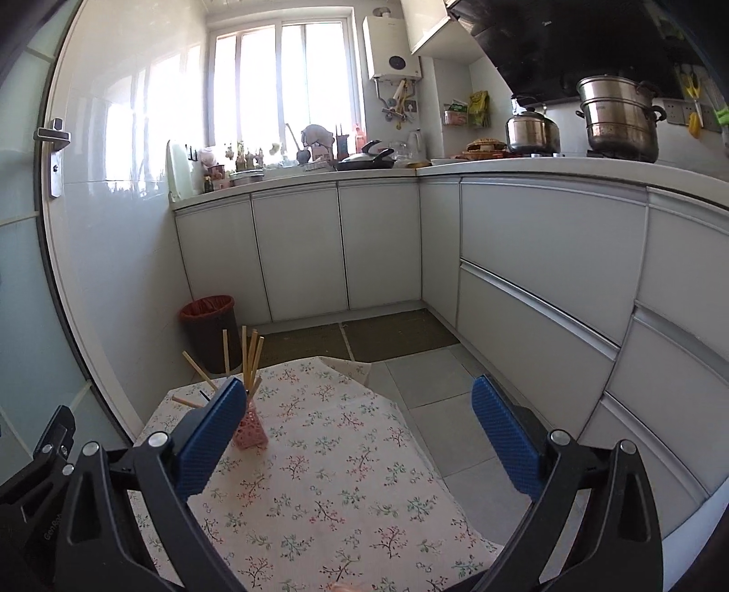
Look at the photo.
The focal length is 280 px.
<question>Is the spot at (x=341, y=479) nearer the camera than the spot at (x=187, y=164), or is it the reverse? Tell me briefly.</question>
<answer>the spot at (x=341, y=479)</answer>
<question>What depth does the camera see the spot at (x=206, y=216) at? Tell me briefly.</question>
<answer>About 112.2 centimeters from the camera.</answer>
<question>So which is further, the spot at (x=442, y=380) or the spot at (x=446, y=308)? Tell me briefly.</question>
<answer>The spot at (x=446, y=308) sits farther back.</answer>
<question>Determine whether the spot at (x=435, y=483) is positioned at a distance of less than 19 centimeters from the camera. Yes or no?</question>
<answer>no</answer>
<question>Camera-to-spot at (x=382, y=63) range? Tell me briefly.</question>
<answer>About 130.2 centimeters.</answer>
